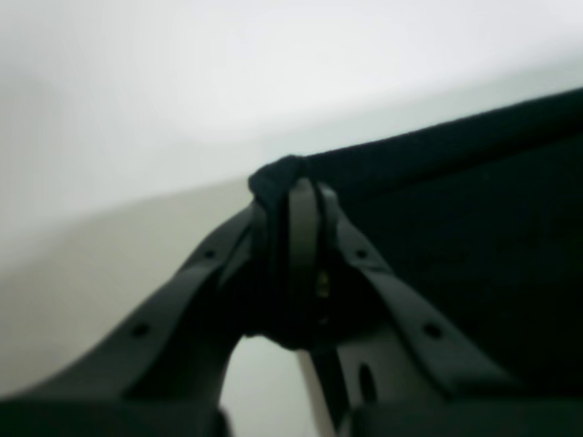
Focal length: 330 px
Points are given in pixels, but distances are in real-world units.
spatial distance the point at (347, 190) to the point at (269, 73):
7.4 centimeters
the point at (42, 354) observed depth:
17.2 centimeters
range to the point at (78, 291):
17.2 centimeters
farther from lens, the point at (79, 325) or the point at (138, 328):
the point at (79, 325)
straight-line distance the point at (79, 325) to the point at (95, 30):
15.7 centimeters
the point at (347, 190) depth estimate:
15.7 centimeters
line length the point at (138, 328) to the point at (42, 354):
15.8 centimeters
